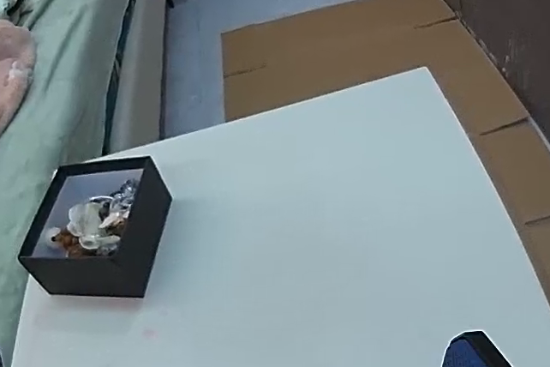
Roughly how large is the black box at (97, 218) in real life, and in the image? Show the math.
True size ≈ 13.0 cm
Endpoints: (76, 294), (114, 160)
Size in pixels = √((114 - 76)² + (294 - 160)²) = 139 px
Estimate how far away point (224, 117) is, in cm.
129.2
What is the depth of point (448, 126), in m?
0.45
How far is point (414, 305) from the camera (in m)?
0.35
